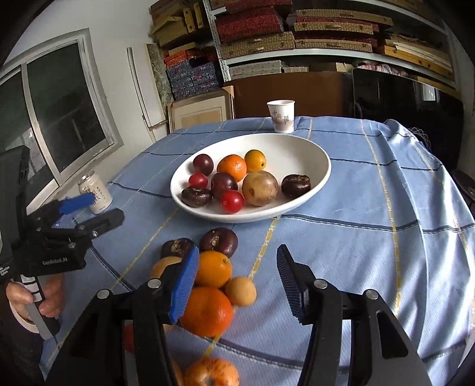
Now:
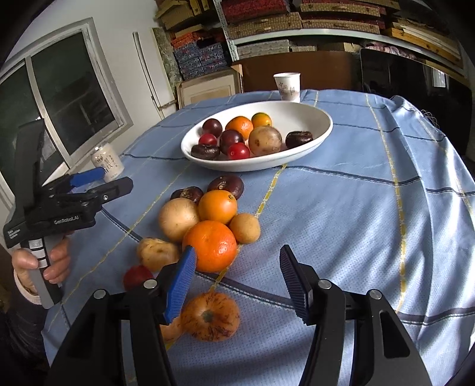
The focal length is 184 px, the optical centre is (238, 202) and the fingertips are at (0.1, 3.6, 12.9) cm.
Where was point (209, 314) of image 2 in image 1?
[211, 379]
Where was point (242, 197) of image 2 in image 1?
[237, 254]
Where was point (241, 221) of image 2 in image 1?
[236, 287]
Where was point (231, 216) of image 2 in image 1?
[225, 280]
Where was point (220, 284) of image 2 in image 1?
[217, 345]
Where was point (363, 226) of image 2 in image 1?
[360, 282]
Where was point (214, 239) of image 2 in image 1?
[210, 308]
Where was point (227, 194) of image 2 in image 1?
[221, 258]
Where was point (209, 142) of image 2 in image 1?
[200, 184]
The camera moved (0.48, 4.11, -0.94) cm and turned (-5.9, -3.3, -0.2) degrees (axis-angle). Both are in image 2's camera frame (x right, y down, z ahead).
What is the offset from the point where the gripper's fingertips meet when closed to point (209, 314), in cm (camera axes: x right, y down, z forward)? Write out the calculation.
In image 1: (211, 379)
Lens distortion: too large to triangulate
Estimated depth ≈ 10.4 cm
Right of the camera ≈ -1.9 cm
Down from the camera ≈ 7.4 cm
Offset = (right, down, depth) − fingertips = (-1.9, 7.4, 10.4) − (0.1, 3.6, 12.9) = (-2.0, 3.8, -2.5) cm
If I closed now, would that point be between the fingertips? no
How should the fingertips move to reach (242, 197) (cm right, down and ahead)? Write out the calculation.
In image 1: (237, 254)
Lens distortion: small
With the camera's turn undone = (237, 254) rotated by (5.9, 3.3, 0.2) degrees = (247, 234)
Parallax in y = 234 − 197 = 37 px
Pixels from centre = 234 − 202 = 32 px
Depth = (focal length × move down − pixels from centre × move ahead) / parallax = (184 × 4.11 − 32 × (-0.94)) / 37 = (756.24 − (-30.08)) / 37 = 786.32 / 37 = 21.3 cm
Right of the camera = (x − centre x) × depth / focal length = (242 − 238) × 21.3 / 184 = 0.5 cm
Down from the camera = (y − centre y) × depth / focal length = (197 − 202) × 21.3 / 184 = -0.6 cm
Offset = (right, down, depth) − fingertips = (0.5, -0.6, 21.3) − (0.1, 3.6, 12.9) = (0.4, -4.2, 8.4) cm
If I closed now, would that point be between the fingertips? no
